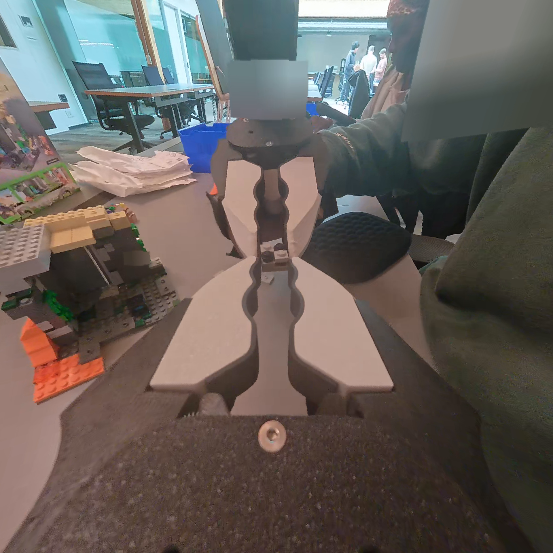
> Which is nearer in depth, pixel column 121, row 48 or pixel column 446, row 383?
Pixel column 446, row 383
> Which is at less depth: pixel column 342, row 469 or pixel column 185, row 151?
Pixel column 342, row 469
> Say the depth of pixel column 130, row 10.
166.4 inches
